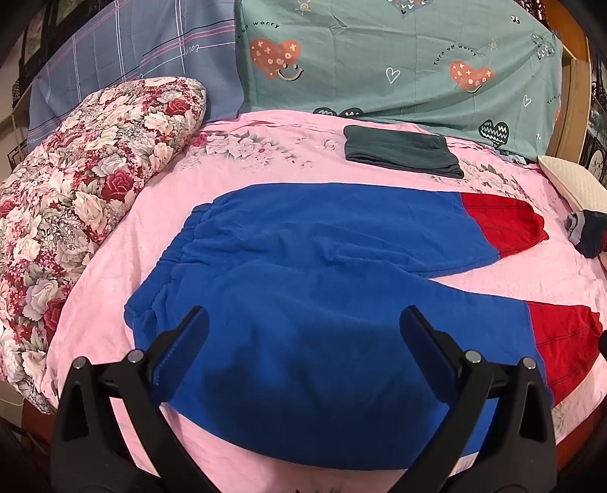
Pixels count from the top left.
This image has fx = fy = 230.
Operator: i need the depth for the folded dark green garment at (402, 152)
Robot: 436 mm
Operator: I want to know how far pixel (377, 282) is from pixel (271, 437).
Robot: 160 mm
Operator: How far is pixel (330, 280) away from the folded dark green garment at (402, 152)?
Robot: 362 mm
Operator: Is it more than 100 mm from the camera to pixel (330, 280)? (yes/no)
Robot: yes
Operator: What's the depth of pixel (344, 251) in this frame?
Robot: 247 mm
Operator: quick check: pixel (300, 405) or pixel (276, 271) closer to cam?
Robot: pixel (300, 405)
